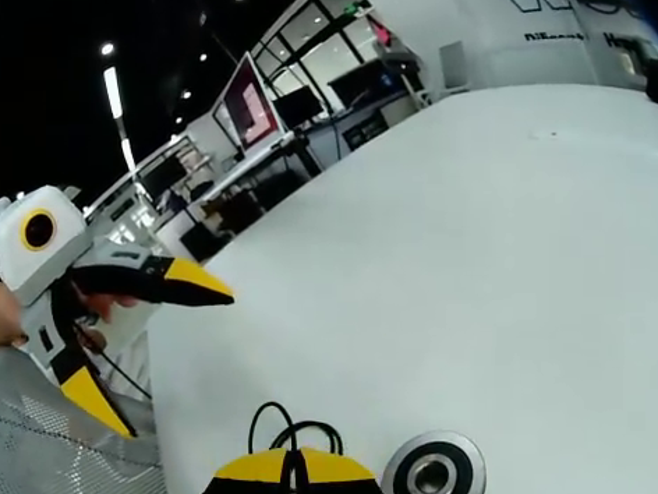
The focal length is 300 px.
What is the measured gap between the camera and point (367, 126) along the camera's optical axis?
6.022ft

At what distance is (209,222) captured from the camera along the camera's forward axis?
2.633 m

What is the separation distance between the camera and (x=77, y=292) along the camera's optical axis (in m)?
0.165

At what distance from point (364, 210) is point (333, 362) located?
22.0 cm

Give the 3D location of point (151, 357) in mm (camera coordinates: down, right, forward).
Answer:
(144, -242, 328)

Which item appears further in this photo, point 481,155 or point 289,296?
point 481,155

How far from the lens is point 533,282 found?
151 mm

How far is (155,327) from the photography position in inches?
16.25

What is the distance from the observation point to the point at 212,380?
0.734 ft

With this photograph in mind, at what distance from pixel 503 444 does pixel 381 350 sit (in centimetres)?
9.5

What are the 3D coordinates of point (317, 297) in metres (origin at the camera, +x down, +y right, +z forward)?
(0.044, -0.010, 0.252)

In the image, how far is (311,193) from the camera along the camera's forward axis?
1.793 feet

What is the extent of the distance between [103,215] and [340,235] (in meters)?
4.076

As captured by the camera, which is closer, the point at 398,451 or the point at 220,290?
the point at 398,451

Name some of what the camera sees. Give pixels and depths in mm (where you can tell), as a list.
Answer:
- rings (292,431)
- wheel (434,476): 80 mm

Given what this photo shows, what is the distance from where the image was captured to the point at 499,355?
12.7 centimetres

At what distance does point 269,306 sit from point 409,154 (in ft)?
1.136

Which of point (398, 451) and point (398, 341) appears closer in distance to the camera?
point (398, 451)
